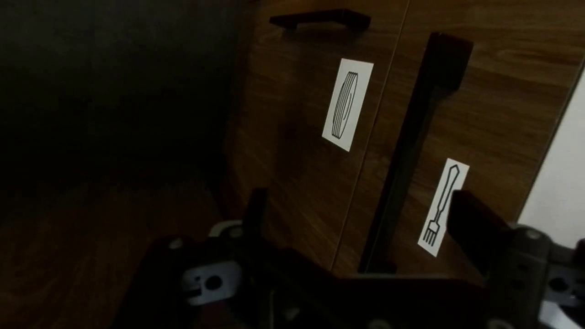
**Question:** hey which is further back, the plate-labelled door at (293, 160) or the point at (199, 61)
**Answer:** The point at (199, 61)

**Question:** If you measured from the camera, would the point at (69, 278) or the bar handle at (405, 155) be closer?
**Answer:** The bar handle at (405, 155)

**Question:** Is the separation between the point at (313, 62) and the camera under 300 millimetres?
**Answer:** No

